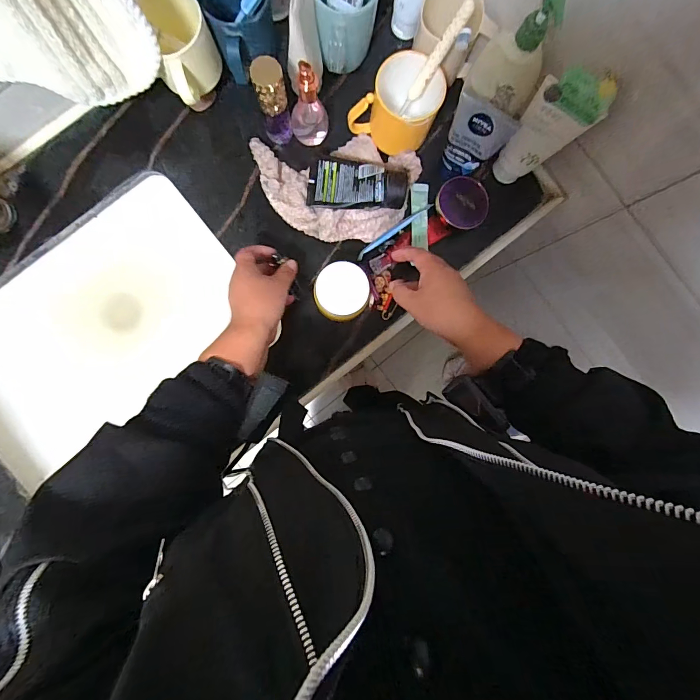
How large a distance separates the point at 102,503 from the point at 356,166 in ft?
1.53

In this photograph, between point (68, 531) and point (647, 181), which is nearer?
point (68, 531)

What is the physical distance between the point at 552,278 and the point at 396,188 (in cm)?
40.8

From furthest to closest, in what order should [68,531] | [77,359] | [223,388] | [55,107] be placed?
1. [77,359]
2. [55,107]
3. [223,388]
4. [68,531]

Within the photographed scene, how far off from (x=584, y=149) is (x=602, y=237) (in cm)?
13.2

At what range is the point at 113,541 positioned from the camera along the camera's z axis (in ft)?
0.80

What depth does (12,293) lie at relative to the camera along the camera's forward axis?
579 millimetres

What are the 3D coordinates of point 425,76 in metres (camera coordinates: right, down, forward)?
(0.090, -0.327, 0.450)

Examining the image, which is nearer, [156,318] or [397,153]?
[397,153]

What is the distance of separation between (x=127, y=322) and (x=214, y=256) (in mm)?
190

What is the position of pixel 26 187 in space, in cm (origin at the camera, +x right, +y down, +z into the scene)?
(-44.0, -22.1, 51.3)

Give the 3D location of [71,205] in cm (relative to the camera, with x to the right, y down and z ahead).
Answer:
(-38.6, -20.1, 52.2)

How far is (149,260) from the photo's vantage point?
0.65 metres

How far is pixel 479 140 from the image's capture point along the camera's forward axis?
18.20 inches

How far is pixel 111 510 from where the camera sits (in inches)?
10.29

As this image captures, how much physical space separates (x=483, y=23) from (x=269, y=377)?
494 millimetres

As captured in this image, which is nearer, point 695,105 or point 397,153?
point 695,105

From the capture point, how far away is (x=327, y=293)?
489 mm

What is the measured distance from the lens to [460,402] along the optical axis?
389 millimetres

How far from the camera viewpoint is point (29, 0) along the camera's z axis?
0.33 m

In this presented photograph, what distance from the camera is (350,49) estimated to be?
484 millimetres

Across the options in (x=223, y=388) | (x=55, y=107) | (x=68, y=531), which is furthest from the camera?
(x=55, y=107)

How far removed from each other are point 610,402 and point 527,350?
85 mm
